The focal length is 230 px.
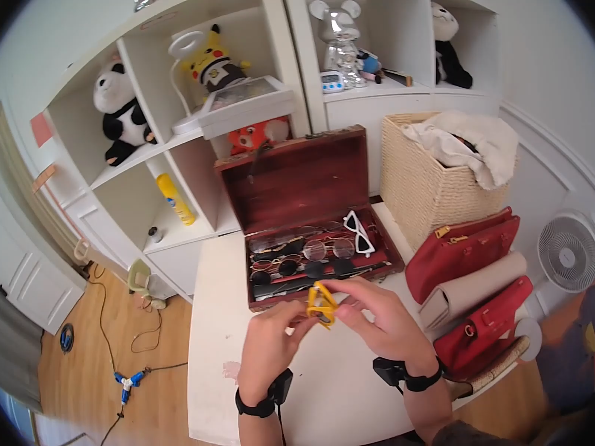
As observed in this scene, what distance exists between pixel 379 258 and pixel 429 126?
0.330 metres

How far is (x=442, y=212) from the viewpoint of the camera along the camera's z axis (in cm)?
42.4

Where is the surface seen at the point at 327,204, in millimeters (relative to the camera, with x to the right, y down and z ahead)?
(86, -54, 649)

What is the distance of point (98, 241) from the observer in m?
1.021

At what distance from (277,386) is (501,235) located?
1.735 feet

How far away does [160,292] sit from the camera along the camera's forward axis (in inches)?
50.20

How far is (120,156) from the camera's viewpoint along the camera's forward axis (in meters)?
0.511

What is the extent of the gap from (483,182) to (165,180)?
2.861ft

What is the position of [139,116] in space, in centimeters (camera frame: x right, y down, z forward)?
(-42.4, -28.7, 45.1)

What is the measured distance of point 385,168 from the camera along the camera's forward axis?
616mm

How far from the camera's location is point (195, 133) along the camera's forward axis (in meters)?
0.478

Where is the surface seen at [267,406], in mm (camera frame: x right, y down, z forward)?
(-41, 257, 240)

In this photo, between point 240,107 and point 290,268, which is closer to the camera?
point 240,107

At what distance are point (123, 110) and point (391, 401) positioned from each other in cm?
95.8

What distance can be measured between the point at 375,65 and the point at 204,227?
77.7 cm

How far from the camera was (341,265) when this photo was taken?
531mm

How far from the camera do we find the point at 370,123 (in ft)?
2.406

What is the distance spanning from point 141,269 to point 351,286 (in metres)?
1.524

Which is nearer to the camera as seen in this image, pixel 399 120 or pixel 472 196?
pixel 472 196

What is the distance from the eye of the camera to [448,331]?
1.076 feet
